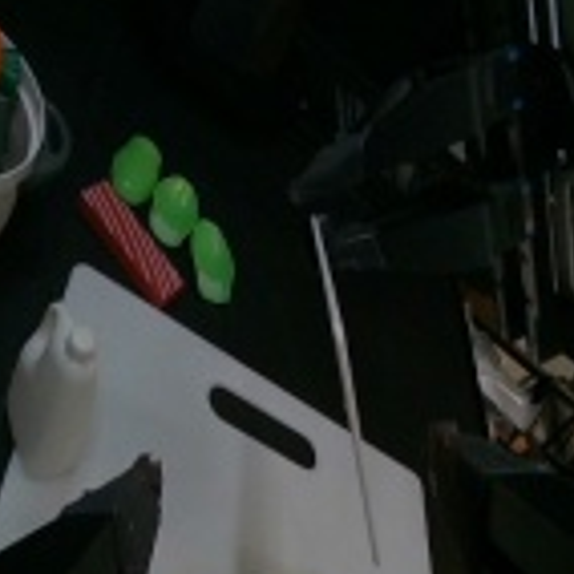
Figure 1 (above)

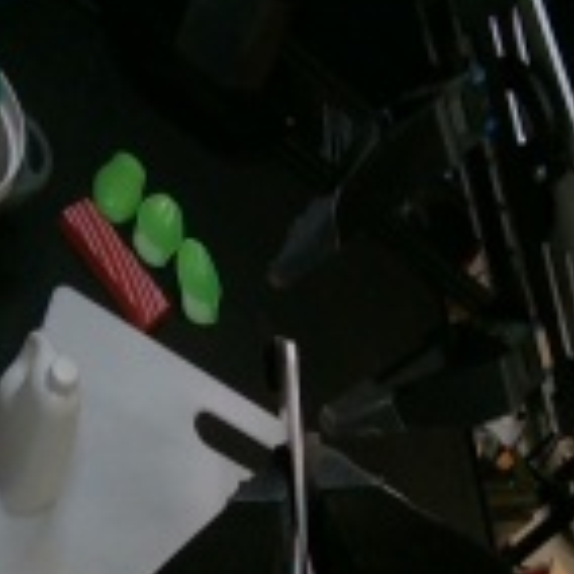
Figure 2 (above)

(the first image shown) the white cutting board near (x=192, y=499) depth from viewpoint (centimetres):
34.2
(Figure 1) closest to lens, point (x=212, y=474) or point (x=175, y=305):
point (x=212, y=474)
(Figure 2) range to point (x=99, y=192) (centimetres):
42.2
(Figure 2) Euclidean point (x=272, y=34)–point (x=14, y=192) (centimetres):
31.9
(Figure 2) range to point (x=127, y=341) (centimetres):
37.5
